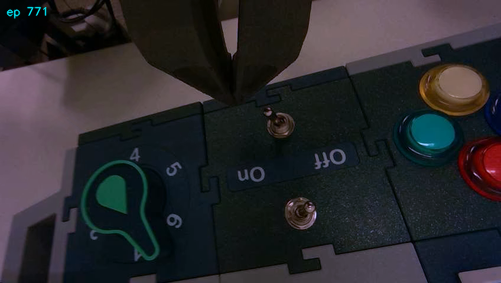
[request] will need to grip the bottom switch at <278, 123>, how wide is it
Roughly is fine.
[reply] 0.02 meters
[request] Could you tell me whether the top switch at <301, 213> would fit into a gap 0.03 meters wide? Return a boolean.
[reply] True
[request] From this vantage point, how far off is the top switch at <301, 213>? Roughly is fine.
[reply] 0.14 meters
